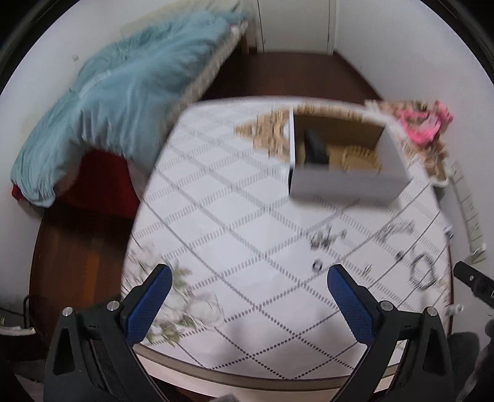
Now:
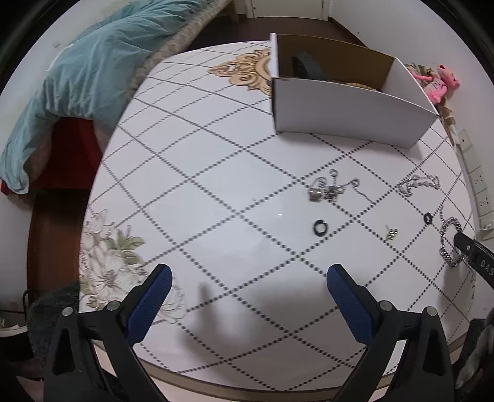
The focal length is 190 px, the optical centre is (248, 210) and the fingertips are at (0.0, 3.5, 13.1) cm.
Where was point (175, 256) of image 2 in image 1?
[216, 282]
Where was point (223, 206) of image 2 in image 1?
[251, 248]
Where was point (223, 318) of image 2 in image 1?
[250, 326]
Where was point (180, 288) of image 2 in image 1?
[219, 304]
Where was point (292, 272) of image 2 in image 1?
[298, 294]
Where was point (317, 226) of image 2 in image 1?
[315, 264]
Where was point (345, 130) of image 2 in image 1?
[340, 194]
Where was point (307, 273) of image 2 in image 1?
[308, 295]
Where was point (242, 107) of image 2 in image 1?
[264, 169]
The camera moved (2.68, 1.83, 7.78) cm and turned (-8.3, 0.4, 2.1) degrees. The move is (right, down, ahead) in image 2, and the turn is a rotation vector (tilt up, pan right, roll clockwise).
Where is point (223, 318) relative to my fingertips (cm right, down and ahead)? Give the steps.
Match in image 1: (250, 326)
Lens distortion: too large to triangulate
Depth ≈ 14.0 cm
Right of the camera ≈ -2.1 cm
Down from the camera ≈ 9.1 cm
Offset = (right, down, depth) - fingertips = (-2.1, 9.1, 14.0) - (0.0, 3.5, 13.1) = (-2.1, 5.6, 0.9) cm
Is that point where the fingertips would close? no
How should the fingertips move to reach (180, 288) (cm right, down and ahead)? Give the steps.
Match in image 1: (219, 304)
Lens distortion: too large to triangulate
Depth ≈ 15.2 cm
Right of the camera ≈ -6.1 cm
Down from the camera ≈ 7.0 cm
Offset = (right, down, depth) - fingertips = (-6.1, 7.0, 15.2) - (0.0, 3.5, 13.1) = (-6.1, 3.5, 2.1) cm
Is that point where the fingertips would close? no
